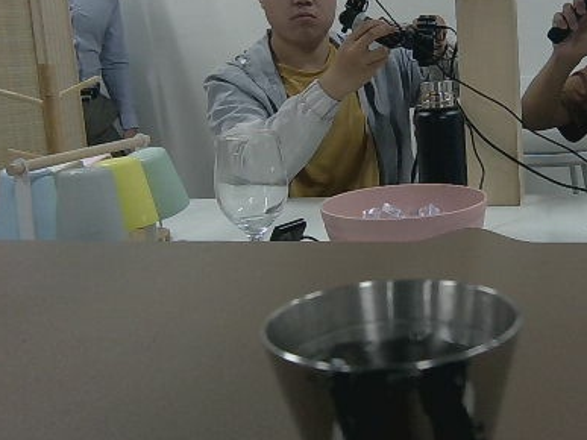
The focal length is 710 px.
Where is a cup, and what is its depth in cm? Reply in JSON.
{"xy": [390, 367], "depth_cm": 16.8}
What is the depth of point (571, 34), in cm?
129.2
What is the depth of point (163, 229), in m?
1.071
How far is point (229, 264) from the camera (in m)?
0.576
